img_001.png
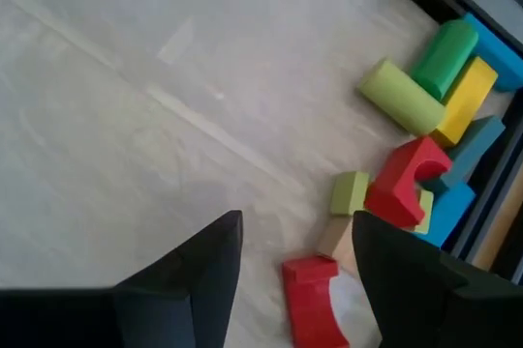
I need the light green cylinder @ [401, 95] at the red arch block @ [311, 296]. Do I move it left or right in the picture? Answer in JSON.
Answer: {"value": "left"}
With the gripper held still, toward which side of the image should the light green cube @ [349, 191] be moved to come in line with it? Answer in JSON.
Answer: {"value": "left"}
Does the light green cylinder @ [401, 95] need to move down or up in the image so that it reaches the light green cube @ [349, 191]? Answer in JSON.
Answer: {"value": "down"}
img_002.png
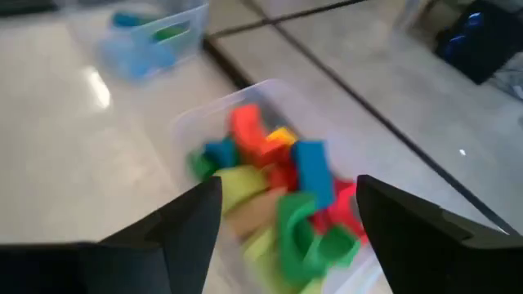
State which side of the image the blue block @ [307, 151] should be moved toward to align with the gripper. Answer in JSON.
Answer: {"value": "left"}
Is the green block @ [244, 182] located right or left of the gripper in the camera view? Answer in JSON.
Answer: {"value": "left"}
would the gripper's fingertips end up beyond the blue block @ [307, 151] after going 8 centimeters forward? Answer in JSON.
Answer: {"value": false}
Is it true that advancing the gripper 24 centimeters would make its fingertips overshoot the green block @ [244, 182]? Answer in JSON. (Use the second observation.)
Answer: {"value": true}
